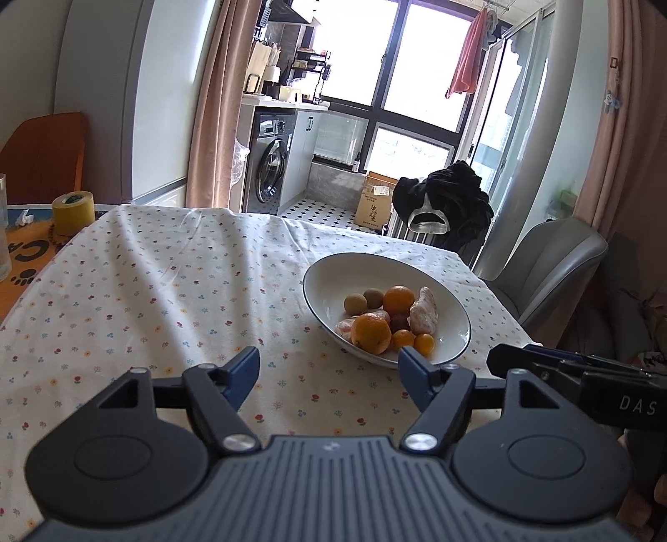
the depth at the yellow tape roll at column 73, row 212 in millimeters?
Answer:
~349 millimetres
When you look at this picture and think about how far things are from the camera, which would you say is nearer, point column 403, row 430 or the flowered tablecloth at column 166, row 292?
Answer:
point column 403, row 430
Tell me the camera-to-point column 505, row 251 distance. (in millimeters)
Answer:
~1235 millimetres
